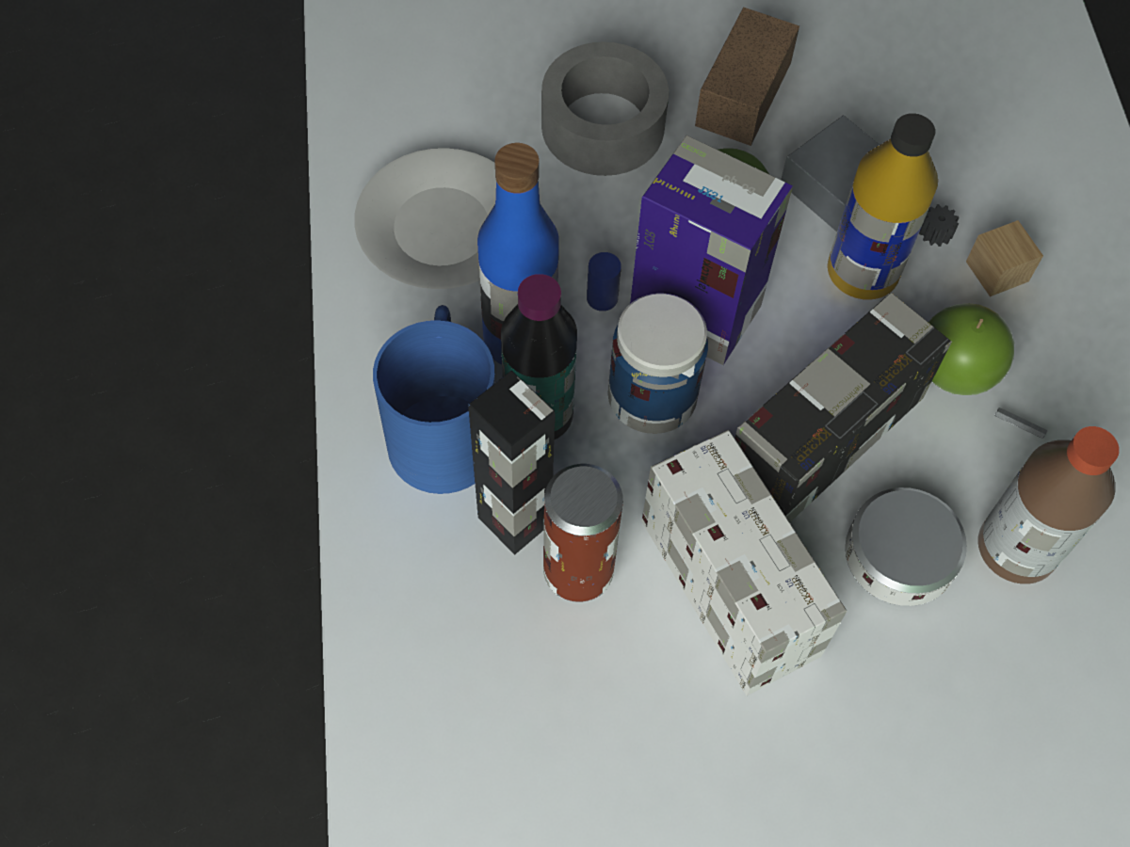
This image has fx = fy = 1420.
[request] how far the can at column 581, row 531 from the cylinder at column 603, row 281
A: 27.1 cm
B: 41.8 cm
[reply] A
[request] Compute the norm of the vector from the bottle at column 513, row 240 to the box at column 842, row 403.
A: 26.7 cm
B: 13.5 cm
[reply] A
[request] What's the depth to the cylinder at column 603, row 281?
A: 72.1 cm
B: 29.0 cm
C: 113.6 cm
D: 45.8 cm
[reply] C
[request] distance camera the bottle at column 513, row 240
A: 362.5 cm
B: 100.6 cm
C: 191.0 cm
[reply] B
